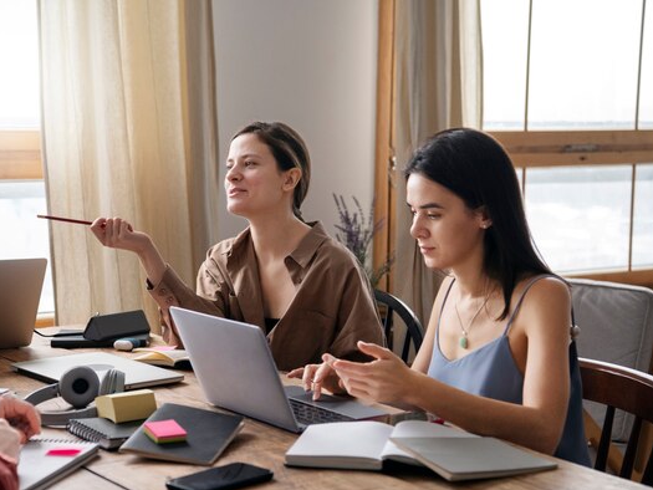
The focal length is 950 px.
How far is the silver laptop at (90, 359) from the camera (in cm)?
190.4
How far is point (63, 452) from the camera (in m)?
1.33
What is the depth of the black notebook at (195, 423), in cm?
138.4
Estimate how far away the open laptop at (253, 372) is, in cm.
152.5
